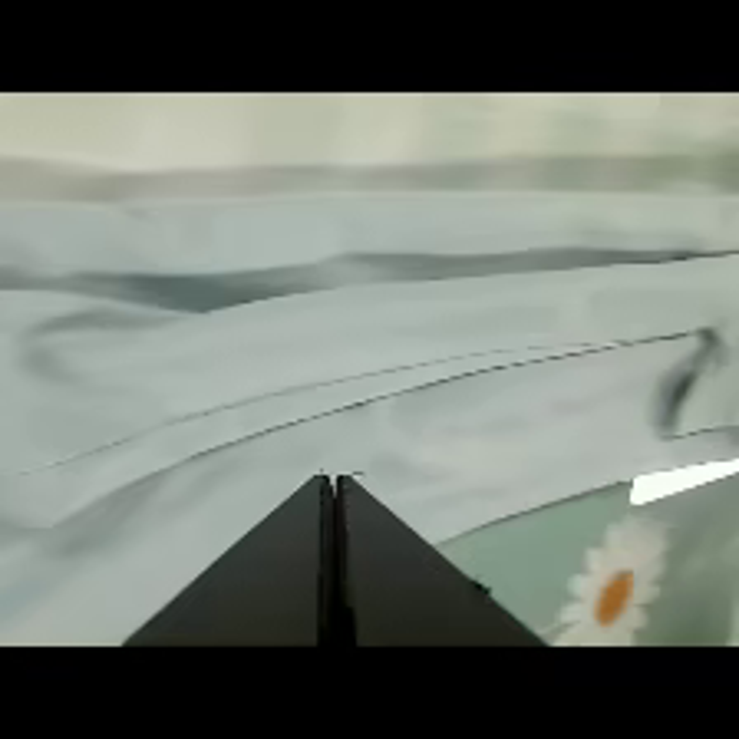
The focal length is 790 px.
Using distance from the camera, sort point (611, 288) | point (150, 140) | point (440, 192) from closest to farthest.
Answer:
point (150, 140), point (440, 192), point (611, 288)

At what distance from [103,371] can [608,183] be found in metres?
0.263

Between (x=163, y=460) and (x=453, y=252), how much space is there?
0.150 m

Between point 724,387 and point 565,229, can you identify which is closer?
point 565,229

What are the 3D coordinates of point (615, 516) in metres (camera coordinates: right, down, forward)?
(0.162, 0.080, 0.473)

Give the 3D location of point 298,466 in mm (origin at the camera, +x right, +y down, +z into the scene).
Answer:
(-18, 33, 314)

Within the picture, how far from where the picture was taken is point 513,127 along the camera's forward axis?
0.338 metres

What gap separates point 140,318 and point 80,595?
0.097 meters

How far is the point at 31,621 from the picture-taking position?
26.0 cm

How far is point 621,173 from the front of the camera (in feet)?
1.286

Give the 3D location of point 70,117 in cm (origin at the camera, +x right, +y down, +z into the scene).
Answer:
(-7.9, -7.7, 22.9)

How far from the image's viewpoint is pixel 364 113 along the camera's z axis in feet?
0.953

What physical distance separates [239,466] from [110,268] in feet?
0.295

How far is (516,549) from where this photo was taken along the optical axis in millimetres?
419

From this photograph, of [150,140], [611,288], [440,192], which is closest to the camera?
[150,140]

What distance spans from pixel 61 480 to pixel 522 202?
227 mm

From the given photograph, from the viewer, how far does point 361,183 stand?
29.8cm

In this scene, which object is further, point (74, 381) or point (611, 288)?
point (611, 288)

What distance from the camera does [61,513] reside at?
10.13 inches

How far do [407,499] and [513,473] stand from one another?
0.237 feet

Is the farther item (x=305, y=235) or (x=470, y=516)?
(x=470, y=516)

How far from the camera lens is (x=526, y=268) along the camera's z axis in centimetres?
36.8

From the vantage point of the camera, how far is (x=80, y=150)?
0.233 meters
